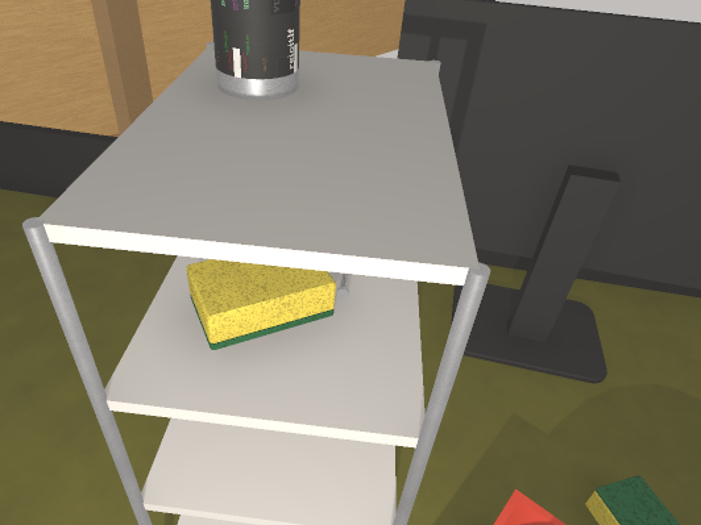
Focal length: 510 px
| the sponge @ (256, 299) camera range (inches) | 14 |
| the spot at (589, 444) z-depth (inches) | 26 |
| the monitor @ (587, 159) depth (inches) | 25 |
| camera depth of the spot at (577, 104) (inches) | 23 |
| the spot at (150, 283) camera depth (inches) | 32 |
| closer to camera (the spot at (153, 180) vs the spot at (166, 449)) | spot at (153, 180) |
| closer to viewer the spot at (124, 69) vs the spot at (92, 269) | spot at (92, 269) |
